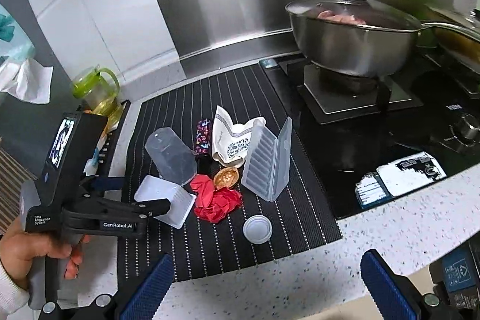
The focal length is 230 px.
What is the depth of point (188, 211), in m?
0.286
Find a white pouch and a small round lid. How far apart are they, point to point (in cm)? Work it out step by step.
White pouch: pixel (230, 140), depth ~ 31.8 cm
Small round lid: pixel (258, 226), depth ~ 25.7 cm
Difference in the image plane ~ 12.1 cm
Depth difference = 31.8 - 25.7 = 6.1 cm
Total distance = sqrt(difference in the image plane**2 + depth difference**2) = sqrt(12.1**2 + 6.1**2) = 13.6 cm
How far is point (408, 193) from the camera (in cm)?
25.0
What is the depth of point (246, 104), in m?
0.387
